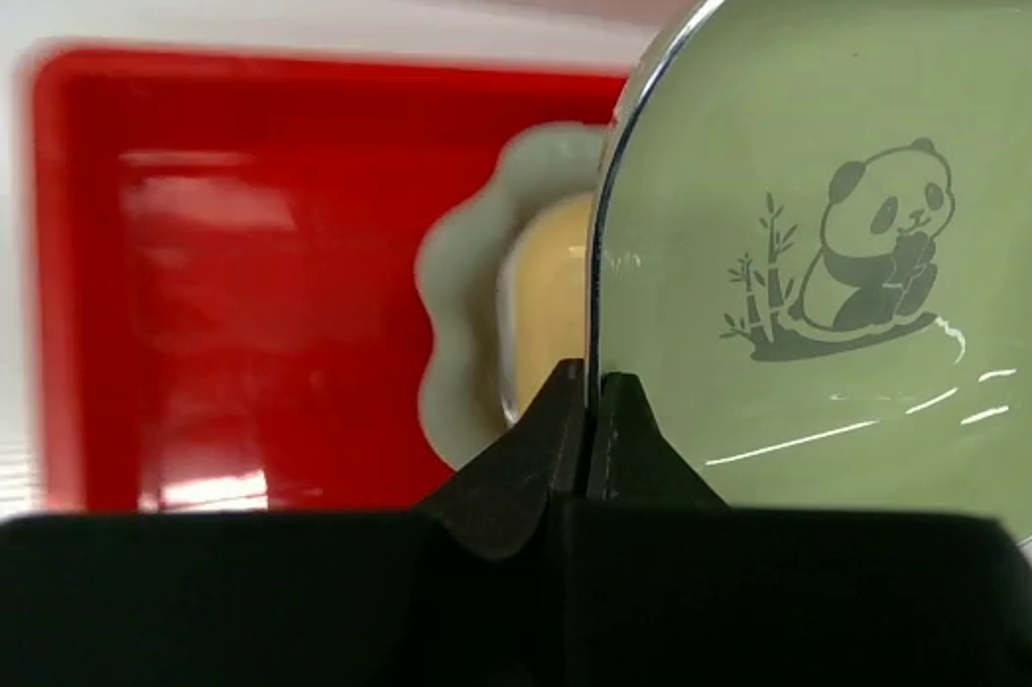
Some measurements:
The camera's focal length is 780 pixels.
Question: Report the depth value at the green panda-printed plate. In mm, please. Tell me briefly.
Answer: The z-distance from the camera to the green panda-printed plate is 170 mm.

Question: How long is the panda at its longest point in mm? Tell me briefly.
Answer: The estimated length of the panda is 47 mm.

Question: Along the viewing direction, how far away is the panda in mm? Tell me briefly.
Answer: From where the picture was taken, the panda is about 176 mm away.

